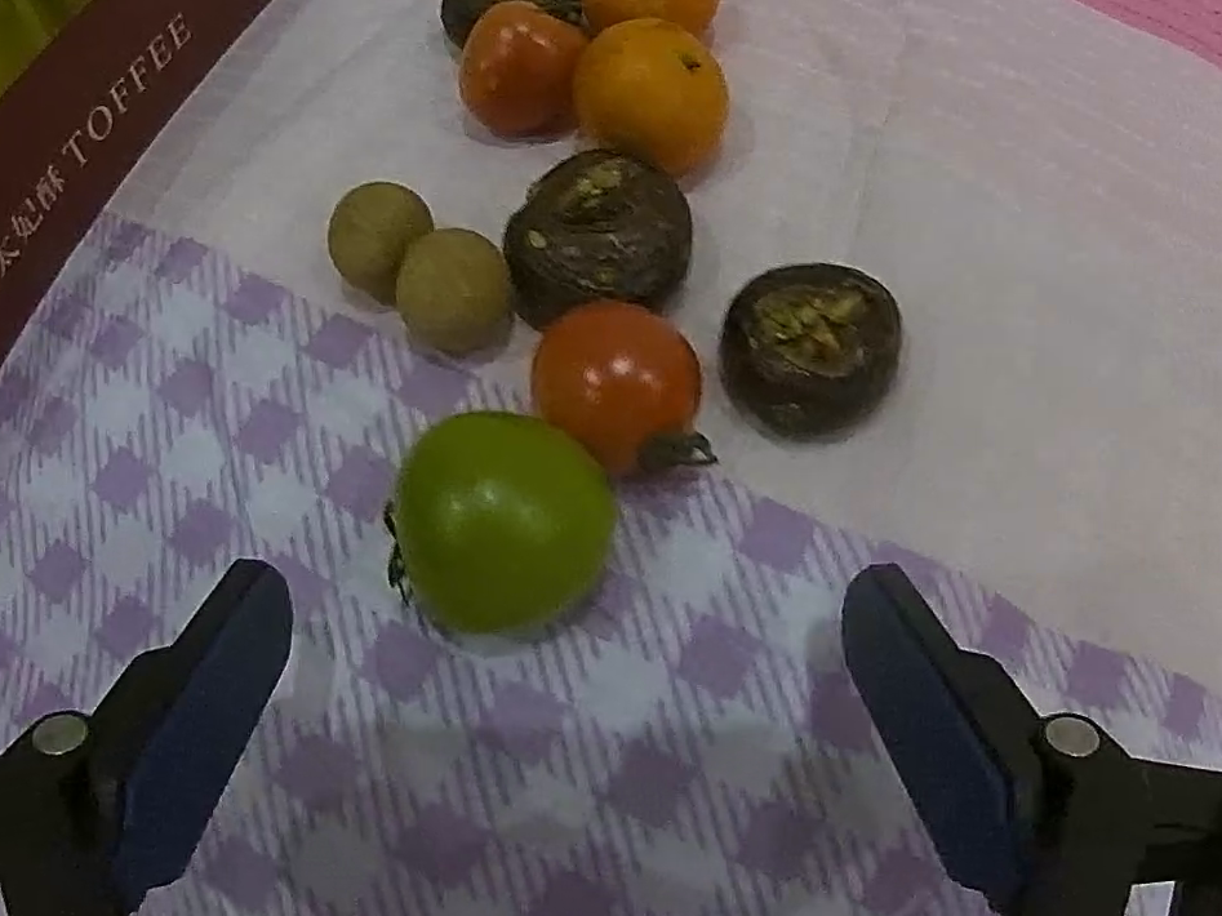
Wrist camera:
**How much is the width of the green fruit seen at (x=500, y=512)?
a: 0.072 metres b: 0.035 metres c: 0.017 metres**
b

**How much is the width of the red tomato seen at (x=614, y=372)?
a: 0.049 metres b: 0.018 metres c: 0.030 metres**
c

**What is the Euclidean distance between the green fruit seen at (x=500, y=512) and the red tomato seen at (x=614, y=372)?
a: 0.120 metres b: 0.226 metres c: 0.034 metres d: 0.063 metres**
c

